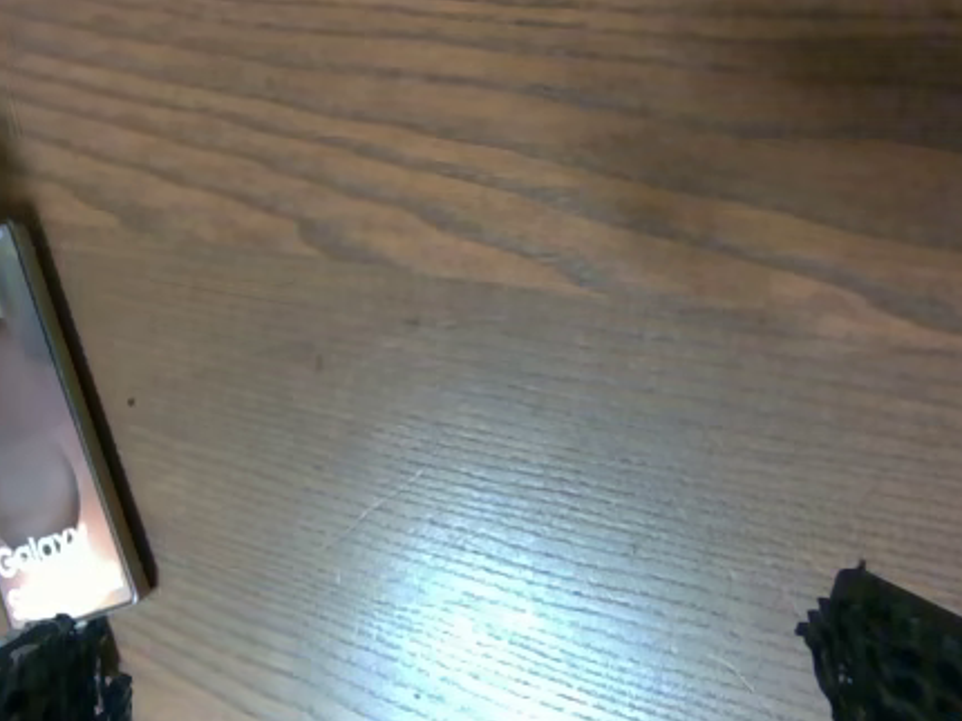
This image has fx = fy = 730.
gripper lateral delta to the phone at (16,417) - 17 cm to the left
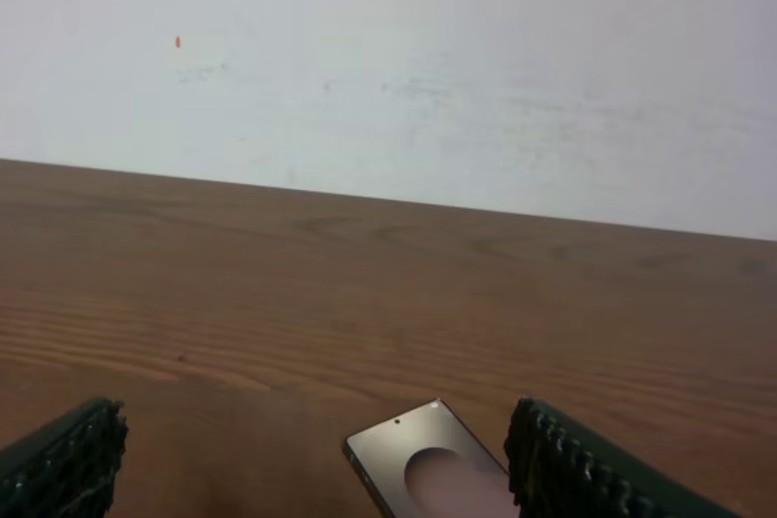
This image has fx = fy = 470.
gripper lateral delta to the phone at (433,476) - 7 cm to the right
